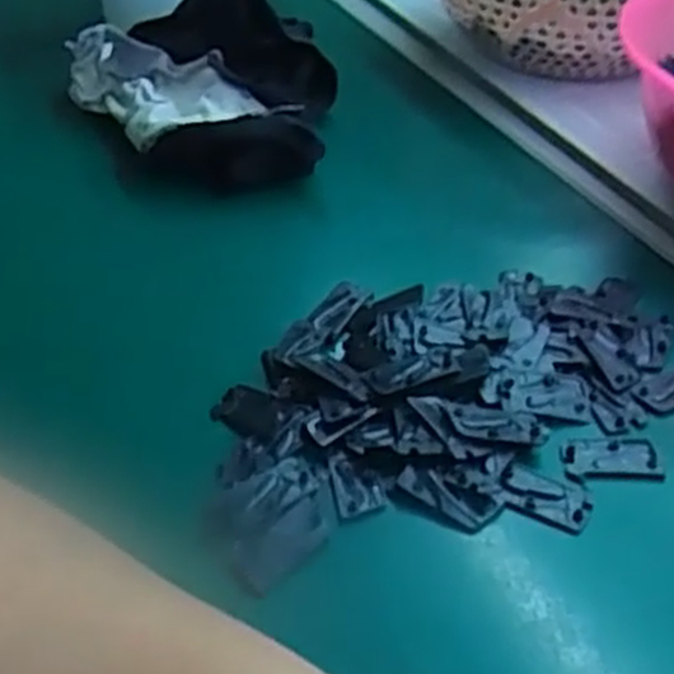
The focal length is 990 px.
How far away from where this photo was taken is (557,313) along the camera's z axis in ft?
1.318

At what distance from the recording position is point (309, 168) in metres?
0.499

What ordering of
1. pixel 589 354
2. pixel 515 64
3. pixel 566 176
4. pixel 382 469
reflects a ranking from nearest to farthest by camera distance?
pixel 382 469
pixel 589 354
pixel 566 176
pixel 515 64

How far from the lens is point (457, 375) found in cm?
37.2

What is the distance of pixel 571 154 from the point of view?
1.652ft

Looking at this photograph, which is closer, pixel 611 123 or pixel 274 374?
pixel 274 374

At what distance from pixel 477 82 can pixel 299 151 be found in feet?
0.468

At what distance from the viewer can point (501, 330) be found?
0.391 metres

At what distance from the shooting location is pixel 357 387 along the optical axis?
0.373m

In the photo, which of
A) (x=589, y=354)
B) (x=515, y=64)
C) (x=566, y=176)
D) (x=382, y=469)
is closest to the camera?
(x=382, y=469)

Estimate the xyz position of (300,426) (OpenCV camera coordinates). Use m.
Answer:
(-0.013, 0.033, 0.366)

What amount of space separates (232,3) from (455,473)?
0.317 metres

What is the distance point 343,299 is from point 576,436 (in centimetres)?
11.6

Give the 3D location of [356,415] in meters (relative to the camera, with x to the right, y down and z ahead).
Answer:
(0.007, 0.029, 0.365)

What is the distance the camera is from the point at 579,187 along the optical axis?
0.485m

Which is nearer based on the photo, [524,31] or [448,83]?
[524,31]

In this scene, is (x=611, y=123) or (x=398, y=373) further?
(x=611, y=123)

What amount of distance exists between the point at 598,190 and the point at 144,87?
24.2cm

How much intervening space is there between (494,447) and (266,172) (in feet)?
0.701

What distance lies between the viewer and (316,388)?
37.7cm

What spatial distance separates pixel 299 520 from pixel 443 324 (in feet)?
0.340

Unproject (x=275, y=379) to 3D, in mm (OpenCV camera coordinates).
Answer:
(-24, 17, 386)

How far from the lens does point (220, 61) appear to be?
52.2cm
